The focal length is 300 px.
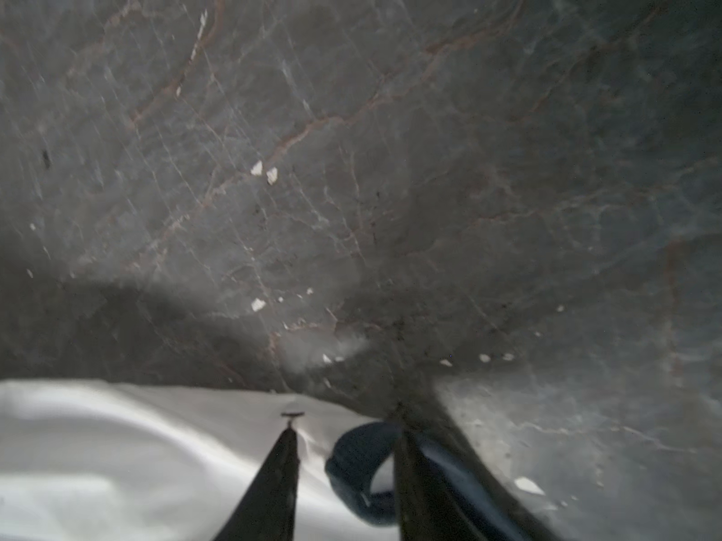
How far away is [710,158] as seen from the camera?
0.286ft

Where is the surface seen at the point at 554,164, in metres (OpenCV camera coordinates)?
(0.060, -0.031, 0.096)

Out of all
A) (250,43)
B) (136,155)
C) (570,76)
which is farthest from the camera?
(136,155)

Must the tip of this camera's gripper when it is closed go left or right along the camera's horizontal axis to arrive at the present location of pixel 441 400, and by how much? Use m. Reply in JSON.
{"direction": "right", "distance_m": 0.035}

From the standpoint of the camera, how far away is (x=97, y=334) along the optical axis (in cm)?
16.0

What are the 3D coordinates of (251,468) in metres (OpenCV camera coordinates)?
(-0.048, 0.081, 0.130)

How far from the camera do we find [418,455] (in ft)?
0.26

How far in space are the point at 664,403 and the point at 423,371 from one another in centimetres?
7.3

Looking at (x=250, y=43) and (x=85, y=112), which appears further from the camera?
(x=85, y=112)

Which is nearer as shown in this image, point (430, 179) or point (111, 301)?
point (430, 179)

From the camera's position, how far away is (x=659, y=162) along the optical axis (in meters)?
0.09

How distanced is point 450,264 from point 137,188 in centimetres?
14.5

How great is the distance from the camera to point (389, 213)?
111 millimetres

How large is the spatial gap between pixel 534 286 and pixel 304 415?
3.97 inches

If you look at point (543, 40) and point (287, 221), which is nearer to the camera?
point (543, 40)

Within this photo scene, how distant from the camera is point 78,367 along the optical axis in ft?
0.55

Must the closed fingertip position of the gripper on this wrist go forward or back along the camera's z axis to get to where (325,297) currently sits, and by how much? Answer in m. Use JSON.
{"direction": "forward", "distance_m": 0.028}

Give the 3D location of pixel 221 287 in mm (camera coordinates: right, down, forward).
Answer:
(-63, 7, 135)

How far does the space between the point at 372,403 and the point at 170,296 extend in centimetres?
10.6

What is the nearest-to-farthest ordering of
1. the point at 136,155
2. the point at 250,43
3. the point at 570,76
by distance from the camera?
the point at 570,76, the point at 250,43, the point at 136,155

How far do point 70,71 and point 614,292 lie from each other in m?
0.24

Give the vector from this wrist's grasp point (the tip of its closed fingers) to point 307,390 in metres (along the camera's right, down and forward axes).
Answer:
(-0.018, -0.002, 0.036)

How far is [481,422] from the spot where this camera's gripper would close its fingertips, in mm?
52

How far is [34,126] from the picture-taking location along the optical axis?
0.497 feet

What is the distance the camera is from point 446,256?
0.11 meters

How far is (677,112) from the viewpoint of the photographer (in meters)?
0.09
